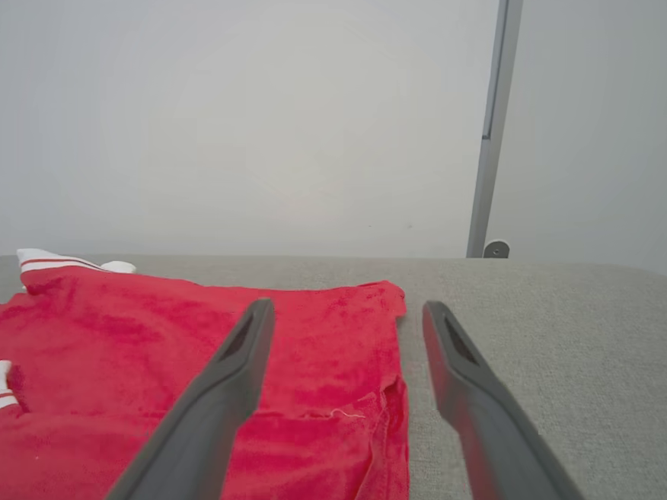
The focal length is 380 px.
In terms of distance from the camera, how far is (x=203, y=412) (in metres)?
0.068

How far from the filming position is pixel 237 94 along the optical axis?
21.81 inches

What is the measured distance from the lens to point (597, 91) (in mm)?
524

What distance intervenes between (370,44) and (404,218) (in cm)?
24.7

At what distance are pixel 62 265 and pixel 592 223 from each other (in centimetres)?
73.5

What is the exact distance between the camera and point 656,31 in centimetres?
48.4

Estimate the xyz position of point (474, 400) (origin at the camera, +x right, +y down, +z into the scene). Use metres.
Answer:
(0.028, 0.029, 0.070)

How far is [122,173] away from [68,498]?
0.549 m

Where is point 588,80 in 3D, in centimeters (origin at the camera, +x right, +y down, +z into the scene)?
(35.8, -23.9, 52.0)

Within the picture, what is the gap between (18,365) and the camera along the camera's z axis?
0.935 feet

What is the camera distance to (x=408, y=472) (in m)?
0.197

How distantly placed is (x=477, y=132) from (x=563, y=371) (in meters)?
0.379

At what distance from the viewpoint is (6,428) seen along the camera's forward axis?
0.747 feet

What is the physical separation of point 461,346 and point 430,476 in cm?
15.1

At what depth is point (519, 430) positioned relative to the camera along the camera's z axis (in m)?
0.062

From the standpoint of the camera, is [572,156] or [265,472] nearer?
[265,472]

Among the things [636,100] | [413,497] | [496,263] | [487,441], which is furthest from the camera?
[636,100]

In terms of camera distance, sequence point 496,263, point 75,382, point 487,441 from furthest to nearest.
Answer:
point 496,263
point 75,382
point 487,441

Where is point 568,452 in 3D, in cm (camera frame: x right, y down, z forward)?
(13.7, 11.7, 20.2)

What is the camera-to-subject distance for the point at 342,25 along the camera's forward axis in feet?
1.638

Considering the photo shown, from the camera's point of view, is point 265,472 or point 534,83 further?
point 534,83

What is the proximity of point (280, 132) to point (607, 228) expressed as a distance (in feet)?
1.823

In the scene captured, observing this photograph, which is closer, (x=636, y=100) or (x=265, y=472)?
(x=265, y=472)
